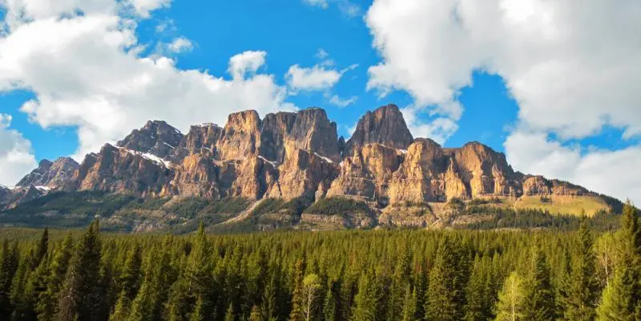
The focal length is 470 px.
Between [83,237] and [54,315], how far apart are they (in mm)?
13444

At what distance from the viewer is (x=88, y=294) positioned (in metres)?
73.4

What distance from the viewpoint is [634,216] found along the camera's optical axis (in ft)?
152

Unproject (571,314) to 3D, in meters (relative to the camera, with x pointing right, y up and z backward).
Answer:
(29.70, -18.24, -55.41)

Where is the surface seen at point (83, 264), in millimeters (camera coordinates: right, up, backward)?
(-36756, -16108, -72750)

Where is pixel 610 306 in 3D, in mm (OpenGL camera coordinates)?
(26036, -13144, -42125)

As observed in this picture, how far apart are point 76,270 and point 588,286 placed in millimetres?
71087

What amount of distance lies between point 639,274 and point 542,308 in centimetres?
1976

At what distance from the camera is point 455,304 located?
74.5 metres

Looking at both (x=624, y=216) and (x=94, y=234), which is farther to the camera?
(x=94, y=234)

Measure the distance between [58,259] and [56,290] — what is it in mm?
5115

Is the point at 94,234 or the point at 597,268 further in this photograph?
the point at 94,234

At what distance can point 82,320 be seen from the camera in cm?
7419

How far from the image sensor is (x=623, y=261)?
4519 cm

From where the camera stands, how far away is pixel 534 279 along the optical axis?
216 ft

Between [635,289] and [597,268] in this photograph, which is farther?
[597,268]

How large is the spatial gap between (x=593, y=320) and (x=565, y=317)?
3.66 metres

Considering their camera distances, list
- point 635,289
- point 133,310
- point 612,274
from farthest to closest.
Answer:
point 133,310 > point 612,274 > point 635,289

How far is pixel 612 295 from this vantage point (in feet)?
138

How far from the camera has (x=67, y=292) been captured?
71000mm

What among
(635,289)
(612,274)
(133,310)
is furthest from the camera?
(133,310)

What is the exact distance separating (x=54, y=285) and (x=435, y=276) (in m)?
63.6

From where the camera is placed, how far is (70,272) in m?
72.1
